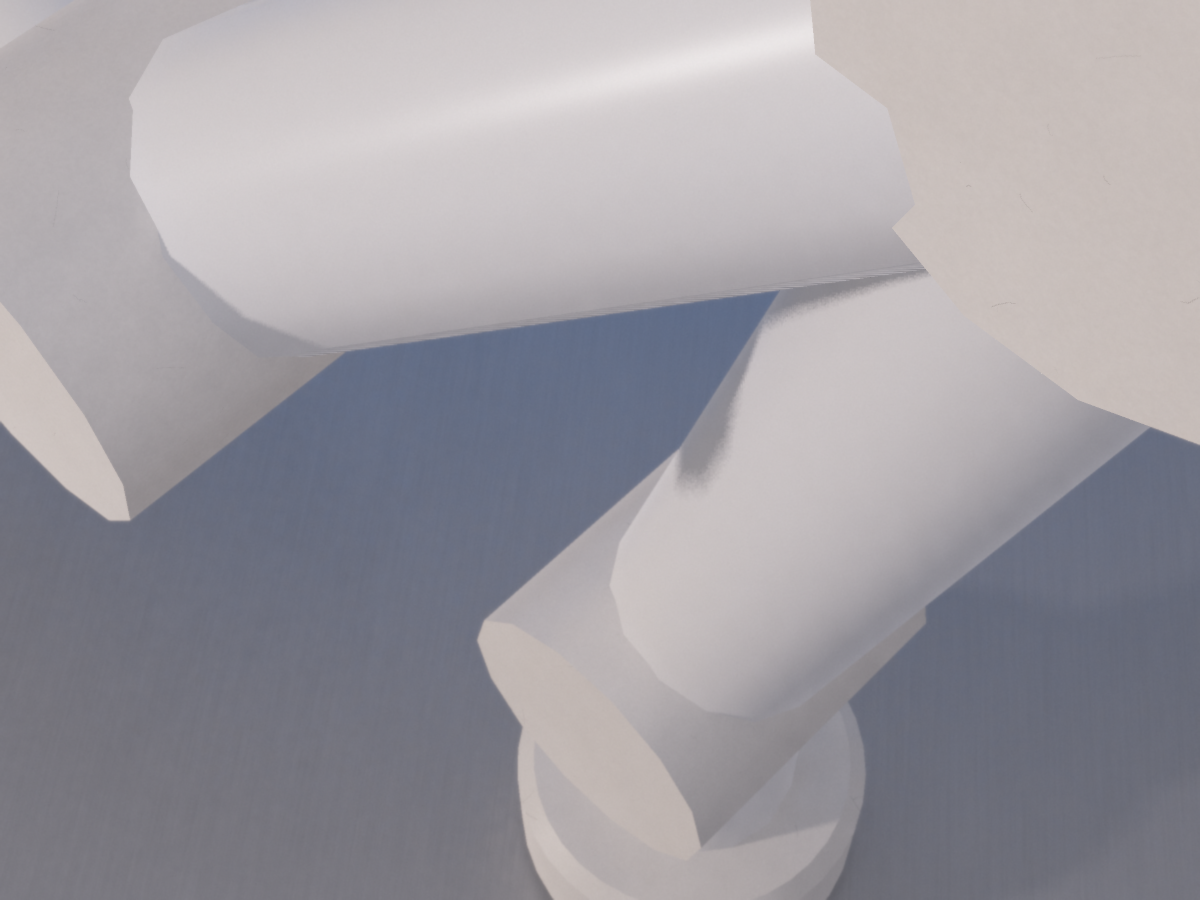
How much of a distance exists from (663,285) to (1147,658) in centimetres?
33.1

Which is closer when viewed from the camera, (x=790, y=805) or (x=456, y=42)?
(x=456, y=42)

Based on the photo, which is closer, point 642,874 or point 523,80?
point 523,80

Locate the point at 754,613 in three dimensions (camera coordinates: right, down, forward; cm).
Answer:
(2.5, 2.6, 30.9)

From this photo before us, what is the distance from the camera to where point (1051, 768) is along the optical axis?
0.489m

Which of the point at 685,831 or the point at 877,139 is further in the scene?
the point at 685,831

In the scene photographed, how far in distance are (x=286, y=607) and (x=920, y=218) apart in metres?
0.355

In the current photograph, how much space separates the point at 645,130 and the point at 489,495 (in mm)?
342

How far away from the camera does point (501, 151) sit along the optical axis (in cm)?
20.8

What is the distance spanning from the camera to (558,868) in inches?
17.49

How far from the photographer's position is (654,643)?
0.352 meters

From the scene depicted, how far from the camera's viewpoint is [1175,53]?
0.483ft

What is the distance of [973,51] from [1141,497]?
15.29 inches

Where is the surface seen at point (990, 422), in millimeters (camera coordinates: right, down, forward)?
(46, -3, 224)

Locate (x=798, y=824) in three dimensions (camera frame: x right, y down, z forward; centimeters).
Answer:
(4.6, 8.7, 44.6)

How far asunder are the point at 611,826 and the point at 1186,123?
0.319 metres

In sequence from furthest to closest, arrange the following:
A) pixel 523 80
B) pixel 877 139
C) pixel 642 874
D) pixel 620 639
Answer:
pixel 642 874 > pixel 620 639 > pixel 523 80 > pixel 877 139

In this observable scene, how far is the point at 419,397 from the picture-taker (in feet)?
1.806

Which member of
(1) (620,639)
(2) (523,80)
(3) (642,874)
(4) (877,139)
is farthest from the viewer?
(3) (642,874)

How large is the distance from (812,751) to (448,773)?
0.097 metres

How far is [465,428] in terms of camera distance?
1.788 ft

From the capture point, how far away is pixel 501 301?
8.94 inches

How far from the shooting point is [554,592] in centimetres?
37.5
